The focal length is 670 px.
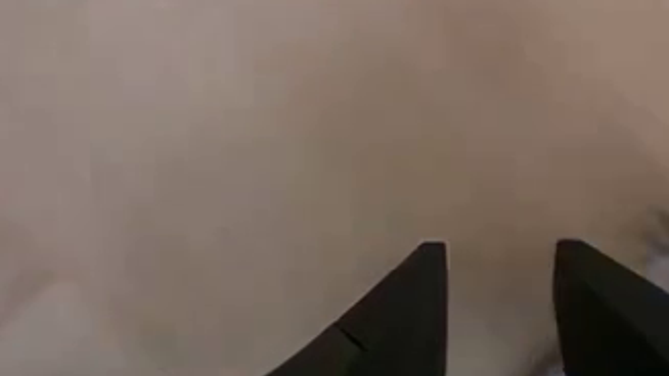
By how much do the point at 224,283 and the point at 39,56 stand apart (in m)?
0.047

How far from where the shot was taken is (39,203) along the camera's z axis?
4.69 inches

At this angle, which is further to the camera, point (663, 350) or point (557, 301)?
point (557, 301)

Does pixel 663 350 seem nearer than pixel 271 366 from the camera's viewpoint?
Yes

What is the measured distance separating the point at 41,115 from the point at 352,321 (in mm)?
69

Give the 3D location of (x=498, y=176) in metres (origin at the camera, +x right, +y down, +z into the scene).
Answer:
(0.027, -0.002, 0.108)

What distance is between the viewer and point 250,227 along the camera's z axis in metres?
0.115

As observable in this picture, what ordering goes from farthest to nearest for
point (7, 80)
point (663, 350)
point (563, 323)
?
1. point (7, 80)
2. point (563, 323)
3. point (663, 350)

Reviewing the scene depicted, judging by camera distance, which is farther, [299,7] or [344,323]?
[299,7]

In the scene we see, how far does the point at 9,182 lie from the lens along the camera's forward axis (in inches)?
4.69

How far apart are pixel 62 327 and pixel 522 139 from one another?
84 mm

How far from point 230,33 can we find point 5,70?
37 millimetres

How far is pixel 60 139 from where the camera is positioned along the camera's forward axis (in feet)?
0.383

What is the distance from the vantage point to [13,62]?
0.115 meters

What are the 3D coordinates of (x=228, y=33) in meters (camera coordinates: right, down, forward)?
(-0.017, -0.025, 0.110)

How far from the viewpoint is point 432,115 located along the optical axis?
10.8cm

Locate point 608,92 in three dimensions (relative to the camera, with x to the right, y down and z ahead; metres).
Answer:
(0.045, -0.016, 0.104)

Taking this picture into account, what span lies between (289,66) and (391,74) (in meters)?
0.017

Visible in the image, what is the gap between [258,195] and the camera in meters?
0.114

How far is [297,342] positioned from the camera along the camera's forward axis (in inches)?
4.64

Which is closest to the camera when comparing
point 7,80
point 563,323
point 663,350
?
point 663,350

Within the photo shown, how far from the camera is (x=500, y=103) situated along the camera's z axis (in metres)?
0.106

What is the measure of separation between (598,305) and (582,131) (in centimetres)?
3.5
